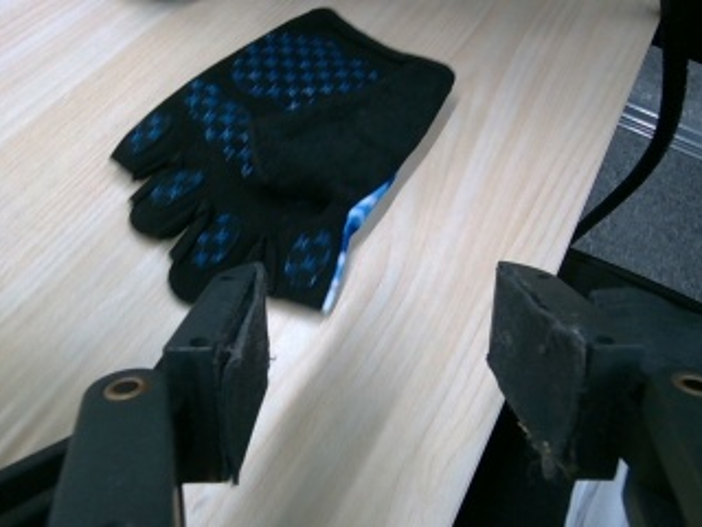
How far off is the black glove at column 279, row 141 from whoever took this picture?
~16.1 centimetres
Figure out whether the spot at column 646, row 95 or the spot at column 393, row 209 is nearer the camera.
the spot at column 393, row 209
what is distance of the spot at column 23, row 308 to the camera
~14.0 centimetres
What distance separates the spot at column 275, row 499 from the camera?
~12.3 centimetres
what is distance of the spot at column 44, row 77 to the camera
~18.3 centimetres
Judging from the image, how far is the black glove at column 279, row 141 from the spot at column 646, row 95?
~118.1 centimetres
